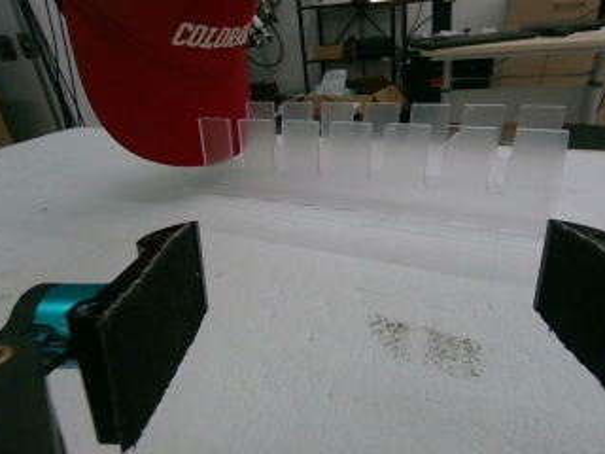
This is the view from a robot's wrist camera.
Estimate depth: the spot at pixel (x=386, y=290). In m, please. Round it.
0.22
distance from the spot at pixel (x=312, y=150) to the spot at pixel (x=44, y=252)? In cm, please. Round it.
20
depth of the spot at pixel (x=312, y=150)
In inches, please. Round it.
11
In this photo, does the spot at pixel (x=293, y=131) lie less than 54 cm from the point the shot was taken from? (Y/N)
Y
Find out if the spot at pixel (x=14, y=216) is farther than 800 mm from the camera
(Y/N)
N
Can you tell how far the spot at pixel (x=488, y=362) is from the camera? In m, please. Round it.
0.17
